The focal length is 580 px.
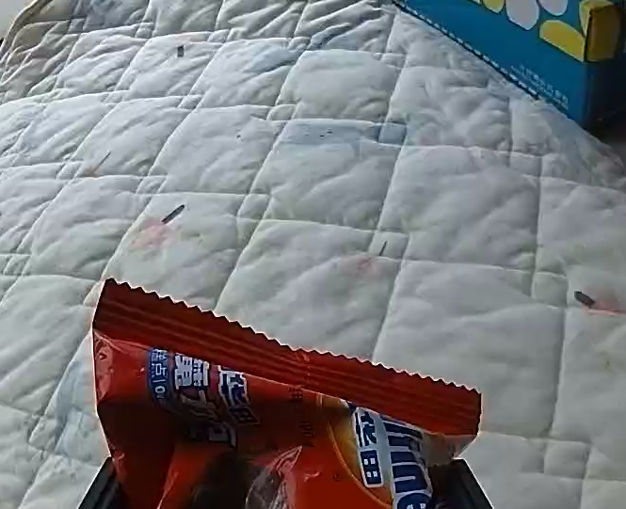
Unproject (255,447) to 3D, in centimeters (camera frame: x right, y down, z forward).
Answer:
(-1.0, 3.5, 10.1)

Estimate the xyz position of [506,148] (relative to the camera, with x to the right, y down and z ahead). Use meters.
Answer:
(0.103, -0.058, 0.295)

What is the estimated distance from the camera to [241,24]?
0.430 m

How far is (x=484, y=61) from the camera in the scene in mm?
349

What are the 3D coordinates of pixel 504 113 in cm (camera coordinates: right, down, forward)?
(10.9, -8.2, 31.3)

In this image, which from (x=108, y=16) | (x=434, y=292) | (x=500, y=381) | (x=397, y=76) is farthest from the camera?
(x=108, y=16)

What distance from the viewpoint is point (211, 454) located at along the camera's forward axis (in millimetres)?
101

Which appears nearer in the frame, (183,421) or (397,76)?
(183,421)

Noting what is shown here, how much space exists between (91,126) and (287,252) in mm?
207

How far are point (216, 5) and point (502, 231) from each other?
1.030ft

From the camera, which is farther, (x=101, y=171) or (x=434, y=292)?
(x=101, y=171)

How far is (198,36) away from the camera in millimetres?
437

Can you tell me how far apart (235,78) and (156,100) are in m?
0.059

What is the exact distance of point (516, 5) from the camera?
28.5 centimetres

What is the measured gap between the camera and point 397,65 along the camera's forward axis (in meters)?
0.362

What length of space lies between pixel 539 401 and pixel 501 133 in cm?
15.6

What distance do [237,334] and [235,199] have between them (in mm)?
205

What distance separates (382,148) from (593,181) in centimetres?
11.4

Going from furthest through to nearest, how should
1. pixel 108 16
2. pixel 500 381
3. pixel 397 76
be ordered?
1. pixel 108 16
2. pixel 397 76
3. pixel 500 381

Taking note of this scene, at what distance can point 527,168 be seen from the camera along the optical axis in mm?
284

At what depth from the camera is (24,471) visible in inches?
8.99

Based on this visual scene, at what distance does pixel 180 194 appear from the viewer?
322 mm

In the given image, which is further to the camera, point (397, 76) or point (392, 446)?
point (397, 76)
